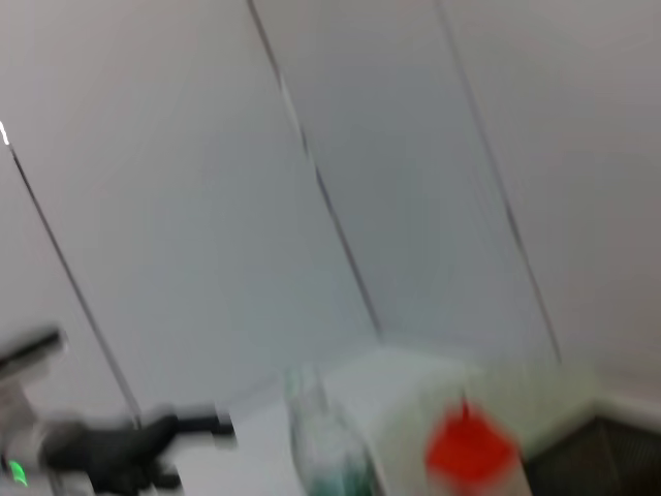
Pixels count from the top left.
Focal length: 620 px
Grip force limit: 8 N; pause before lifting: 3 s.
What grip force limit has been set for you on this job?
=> The grip force limit is 8 N.
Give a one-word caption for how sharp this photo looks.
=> Blurry
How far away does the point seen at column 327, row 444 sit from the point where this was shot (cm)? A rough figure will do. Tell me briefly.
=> 47 cm from the camera.
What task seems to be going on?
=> You seem to be moving your gripper near some items on a white surface, perhaps to pick one up.
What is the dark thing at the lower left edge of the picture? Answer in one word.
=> Gripper
